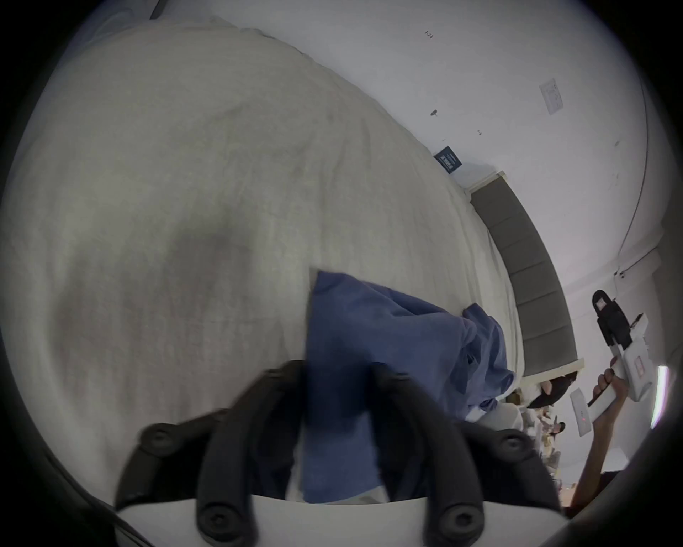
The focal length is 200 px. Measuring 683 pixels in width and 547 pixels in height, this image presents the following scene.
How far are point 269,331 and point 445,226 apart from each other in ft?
1.41

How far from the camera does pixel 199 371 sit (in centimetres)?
7.4

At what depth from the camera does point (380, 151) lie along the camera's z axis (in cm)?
32.4

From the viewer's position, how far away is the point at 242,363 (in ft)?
0.29

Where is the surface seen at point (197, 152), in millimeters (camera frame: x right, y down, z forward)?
(-108, -91, 107)

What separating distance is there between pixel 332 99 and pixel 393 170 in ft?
0.65

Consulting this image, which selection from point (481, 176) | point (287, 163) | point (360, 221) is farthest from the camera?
point (481, 176)

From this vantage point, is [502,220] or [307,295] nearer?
[307,295]

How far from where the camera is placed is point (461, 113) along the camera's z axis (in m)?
0.72

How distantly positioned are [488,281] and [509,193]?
77.8 centimetres

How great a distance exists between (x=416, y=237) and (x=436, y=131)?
3.318ft

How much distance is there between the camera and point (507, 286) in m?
0.72

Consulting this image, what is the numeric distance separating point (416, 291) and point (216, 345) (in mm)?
207

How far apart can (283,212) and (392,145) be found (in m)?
0.41

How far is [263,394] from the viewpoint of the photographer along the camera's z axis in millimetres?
67

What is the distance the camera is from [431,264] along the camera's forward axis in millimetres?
281

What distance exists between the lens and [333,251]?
16.0cm

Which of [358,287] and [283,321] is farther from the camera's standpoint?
[358,287]

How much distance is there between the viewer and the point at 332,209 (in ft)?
0.58

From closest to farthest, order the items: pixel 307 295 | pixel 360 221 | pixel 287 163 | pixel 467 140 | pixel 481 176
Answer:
pixel 307 295 → pixel 287 163 → pixel 360 221 → pixel 467 140 → pixel 481 176

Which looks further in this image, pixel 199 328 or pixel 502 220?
pixel 502 220

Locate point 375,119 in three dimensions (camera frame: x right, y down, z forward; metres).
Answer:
(0.090, -0.419, 0.440)

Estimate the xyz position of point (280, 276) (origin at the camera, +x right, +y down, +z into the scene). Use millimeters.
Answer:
(-39, 1, 123)
